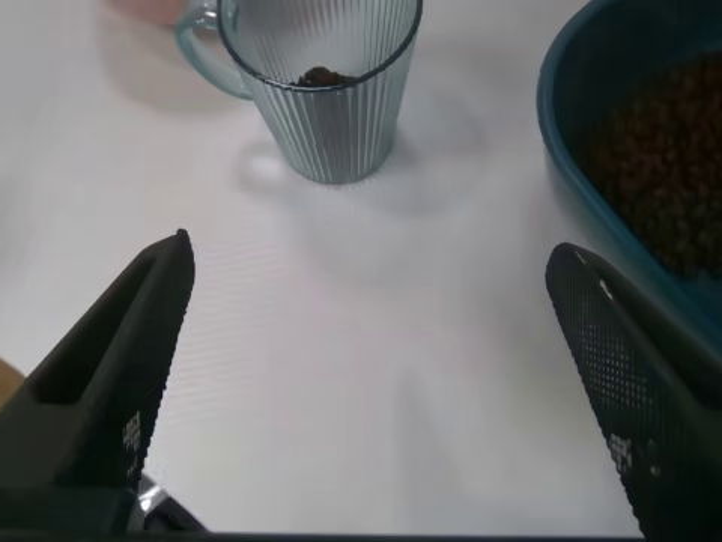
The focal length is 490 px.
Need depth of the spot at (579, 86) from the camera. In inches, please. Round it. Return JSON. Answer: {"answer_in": 10}
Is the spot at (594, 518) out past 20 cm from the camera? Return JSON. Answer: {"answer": true}
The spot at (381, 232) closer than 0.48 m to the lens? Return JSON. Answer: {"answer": true}
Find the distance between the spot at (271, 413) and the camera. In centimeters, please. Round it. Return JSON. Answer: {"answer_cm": 26}
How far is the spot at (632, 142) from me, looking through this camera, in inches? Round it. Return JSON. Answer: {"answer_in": 11}
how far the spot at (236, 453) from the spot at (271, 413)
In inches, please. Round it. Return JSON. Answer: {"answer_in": 1}
